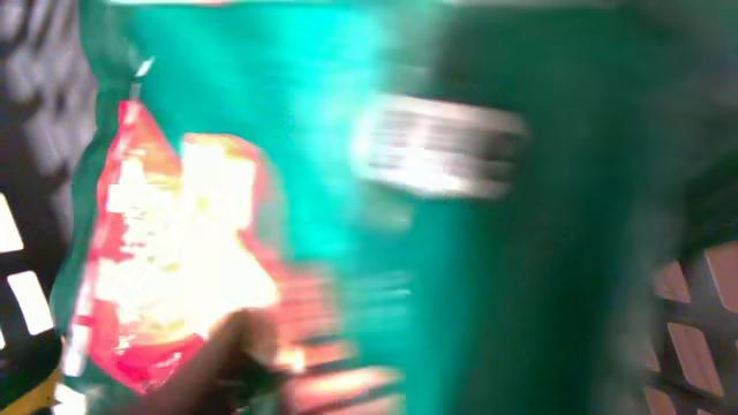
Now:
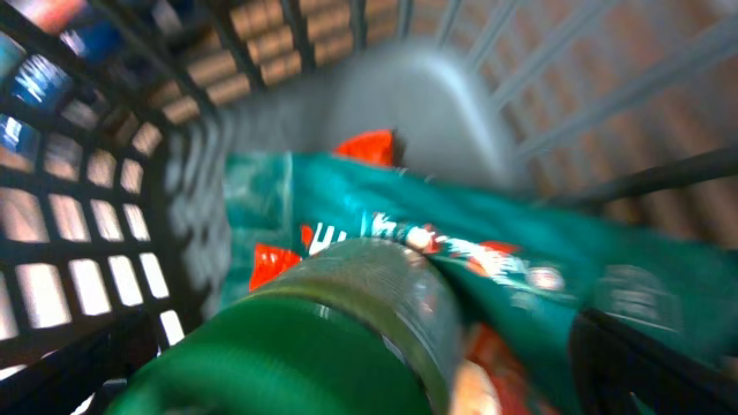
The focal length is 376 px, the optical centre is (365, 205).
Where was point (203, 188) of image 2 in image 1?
[56, 36]
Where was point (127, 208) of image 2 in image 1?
out of view
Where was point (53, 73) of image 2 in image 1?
out of view
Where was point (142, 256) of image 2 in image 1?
out of view
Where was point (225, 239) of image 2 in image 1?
[88, 107]
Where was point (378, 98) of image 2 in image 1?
out of view
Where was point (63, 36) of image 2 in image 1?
out of view
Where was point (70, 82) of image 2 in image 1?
out of view
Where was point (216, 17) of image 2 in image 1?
out of view
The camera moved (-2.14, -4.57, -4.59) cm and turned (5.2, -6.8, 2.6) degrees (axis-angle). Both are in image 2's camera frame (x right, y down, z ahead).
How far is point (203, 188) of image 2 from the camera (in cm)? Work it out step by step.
Same point in image 1: (56, 36)
Lens distortion: small
Corrected for the turn = (56, 36) rotated by (-5.2, 6.8, -2.6) degrees = (127, 99)
Shift in y = 99 − 188 = -89 px
Pixels from centre = 99 − 205 = -106 px
Depth = (focal length × move down − pixels from centre × move ahead) ÷ shift = (376 × (-4.57) − (-106) × (-4.59)) ÷ (-89) = (-1718.32 − 486.54) ÷ (-89) = -2204.86 ÷ (-89) = 24.8 cm
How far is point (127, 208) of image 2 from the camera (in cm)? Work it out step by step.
Same point in image 1: out of view, so can't triangulate
Depth ≈ 21.8 cm
